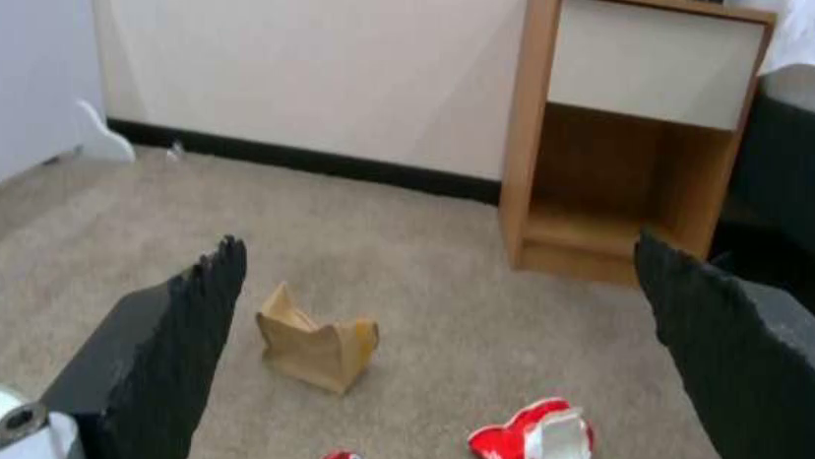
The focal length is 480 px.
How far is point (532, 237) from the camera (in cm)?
104.8
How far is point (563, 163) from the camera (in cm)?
127.7
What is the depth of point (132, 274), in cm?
87.4
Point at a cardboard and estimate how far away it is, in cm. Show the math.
Location: (316, 350)
Endpoints: (255, 317), (369, 364)
Apparent size = √((369 − 255)² + (364 − 317)²) = 123 px
True size ≈ 17.0 cm
Distance = focal length × true size ÷ apparent size = 480 × 17.0 ÷ 123 = 66.3 cm
